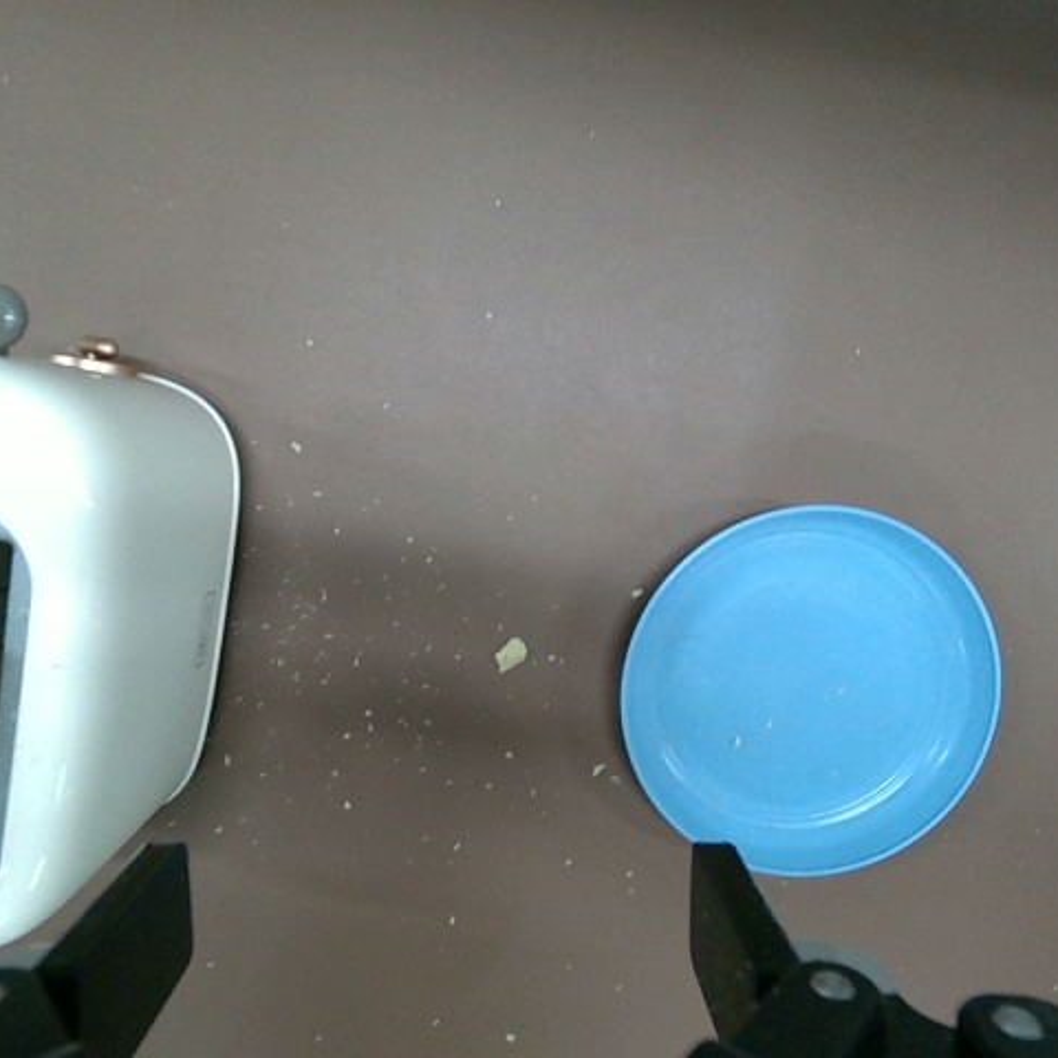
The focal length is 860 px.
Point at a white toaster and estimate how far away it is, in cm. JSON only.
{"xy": [71, 640], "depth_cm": 29.7}
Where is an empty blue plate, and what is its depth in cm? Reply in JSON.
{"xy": [812, 686], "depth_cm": 46.1}
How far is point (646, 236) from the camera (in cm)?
44.0
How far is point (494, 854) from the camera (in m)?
0.477
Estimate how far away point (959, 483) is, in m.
0.456
